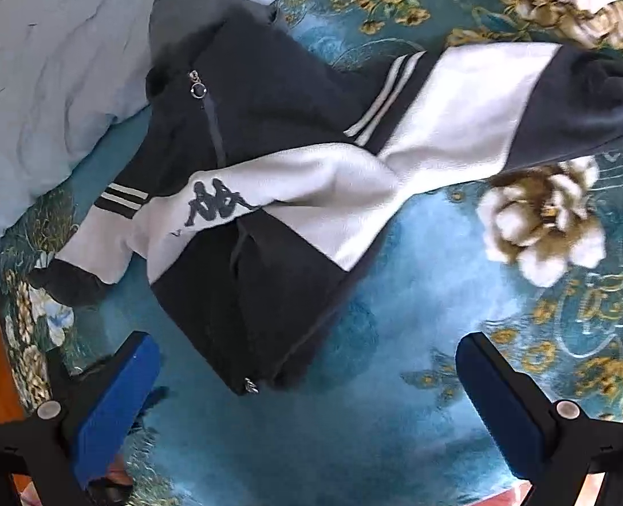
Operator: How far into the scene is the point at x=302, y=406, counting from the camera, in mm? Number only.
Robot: 389
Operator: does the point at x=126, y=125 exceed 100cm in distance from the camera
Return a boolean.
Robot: false
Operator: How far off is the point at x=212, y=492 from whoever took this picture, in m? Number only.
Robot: 0.429
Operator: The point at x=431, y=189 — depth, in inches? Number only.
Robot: 13.3
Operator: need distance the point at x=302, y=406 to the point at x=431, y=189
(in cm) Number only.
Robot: 28.4
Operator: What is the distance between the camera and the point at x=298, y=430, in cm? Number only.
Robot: 38.9
